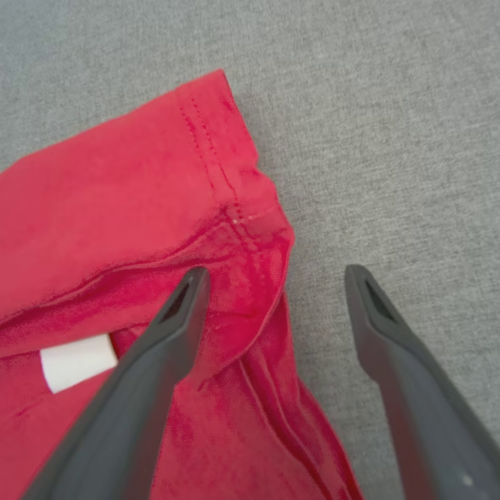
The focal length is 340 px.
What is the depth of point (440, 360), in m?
0.103
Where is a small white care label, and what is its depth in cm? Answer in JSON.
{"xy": [82, 358], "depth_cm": 11.8}
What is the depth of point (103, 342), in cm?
11.8
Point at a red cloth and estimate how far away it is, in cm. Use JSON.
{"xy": [51, 264], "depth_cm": 10.9}
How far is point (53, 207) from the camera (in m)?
0.115
